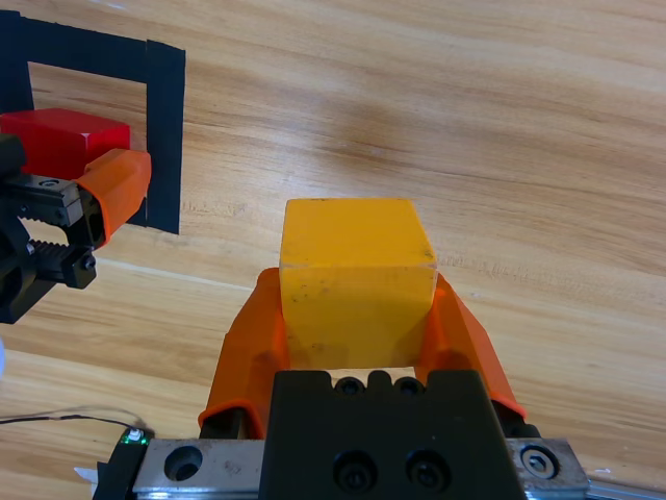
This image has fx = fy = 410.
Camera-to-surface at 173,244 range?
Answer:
roughly 251 mm
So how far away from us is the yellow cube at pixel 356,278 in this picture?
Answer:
roughly 113 mm
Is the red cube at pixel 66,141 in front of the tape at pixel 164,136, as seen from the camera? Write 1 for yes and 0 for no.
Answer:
1
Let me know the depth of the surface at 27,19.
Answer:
roughly 201 mm
